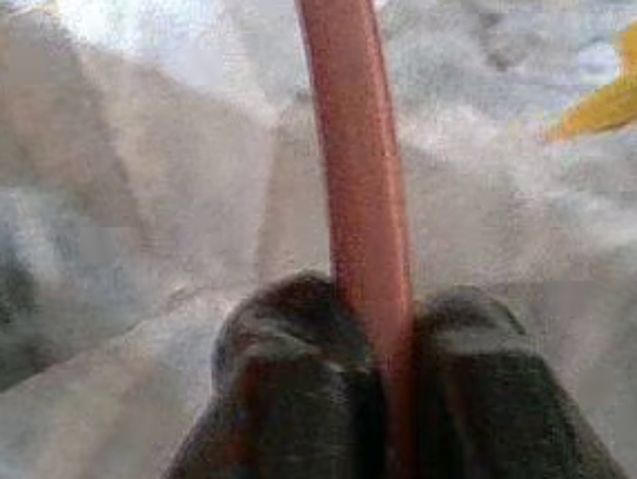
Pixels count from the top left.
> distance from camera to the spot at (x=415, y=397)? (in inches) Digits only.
3.2
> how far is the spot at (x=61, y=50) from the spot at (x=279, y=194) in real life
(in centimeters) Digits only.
21.8
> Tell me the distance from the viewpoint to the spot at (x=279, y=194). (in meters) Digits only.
0.801
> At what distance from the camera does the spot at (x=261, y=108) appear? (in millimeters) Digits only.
814
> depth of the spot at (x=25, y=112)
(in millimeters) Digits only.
731
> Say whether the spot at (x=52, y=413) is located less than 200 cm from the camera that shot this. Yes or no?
Yes.
